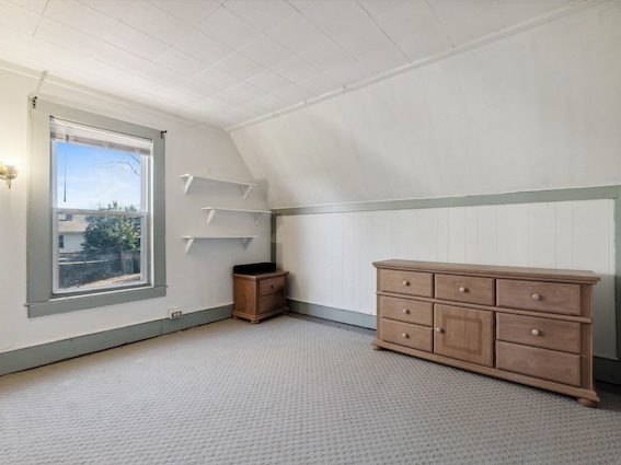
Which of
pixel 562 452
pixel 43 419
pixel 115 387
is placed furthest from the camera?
pixel 115 387

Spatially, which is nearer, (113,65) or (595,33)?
(595,33)

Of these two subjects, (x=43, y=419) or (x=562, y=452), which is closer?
(x=562, y=452)

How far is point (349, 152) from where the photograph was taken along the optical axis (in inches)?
129

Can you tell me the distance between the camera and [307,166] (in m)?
3.74

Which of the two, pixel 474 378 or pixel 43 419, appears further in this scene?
pixel 474 378

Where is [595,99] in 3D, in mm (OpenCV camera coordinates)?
(1857, -871, 1990)

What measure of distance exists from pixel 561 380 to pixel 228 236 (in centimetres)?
346

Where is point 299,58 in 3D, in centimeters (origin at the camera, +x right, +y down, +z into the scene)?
(-8, -126, 230)

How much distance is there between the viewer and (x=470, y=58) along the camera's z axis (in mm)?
2108

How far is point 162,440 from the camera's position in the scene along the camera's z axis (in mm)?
1763

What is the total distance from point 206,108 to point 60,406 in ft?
9.06

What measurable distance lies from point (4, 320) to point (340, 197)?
3236mm

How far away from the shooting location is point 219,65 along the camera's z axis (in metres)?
2.44

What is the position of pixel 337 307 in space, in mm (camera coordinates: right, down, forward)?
(348, 947, 3971)

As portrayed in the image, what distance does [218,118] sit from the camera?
365cm

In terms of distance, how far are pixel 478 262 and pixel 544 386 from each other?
1.13 meters

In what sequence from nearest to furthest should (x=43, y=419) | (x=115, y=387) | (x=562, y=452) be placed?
(x=562, y=452), (x=43, y=419), (x=115, y=387)

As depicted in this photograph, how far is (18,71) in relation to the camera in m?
2.62

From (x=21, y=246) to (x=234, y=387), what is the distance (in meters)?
2.08

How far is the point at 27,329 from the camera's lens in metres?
2.71

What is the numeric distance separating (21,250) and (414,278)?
3.27 metres

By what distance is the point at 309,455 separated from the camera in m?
1.61
